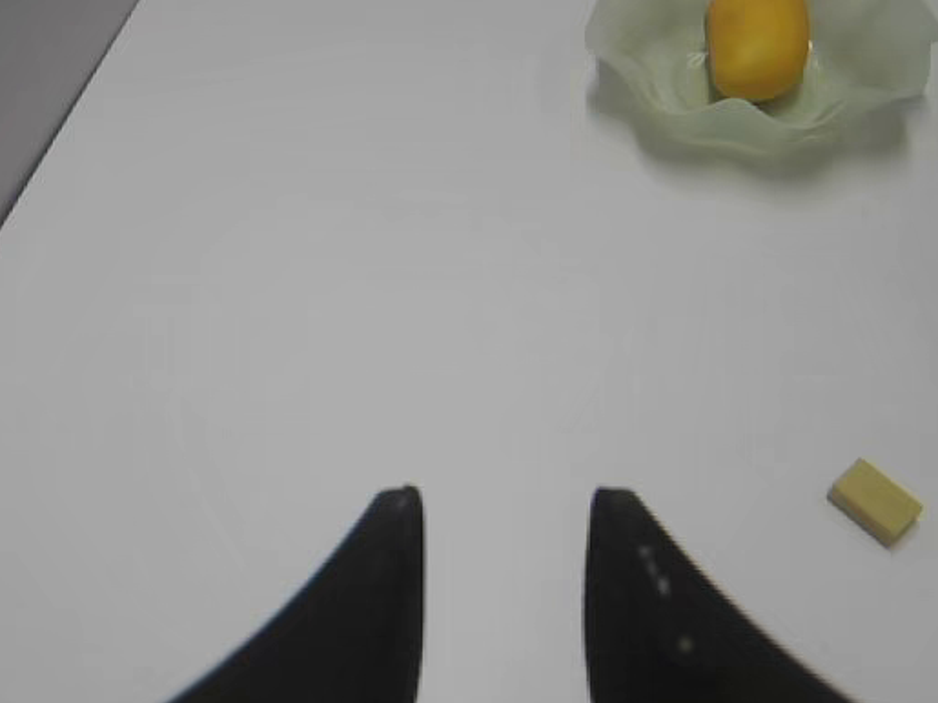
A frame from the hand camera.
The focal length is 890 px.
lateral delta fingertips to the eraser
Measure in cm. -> Right by 15.8 cm.
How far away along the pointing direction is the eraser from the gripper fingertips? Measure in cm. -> 23.2 cm.
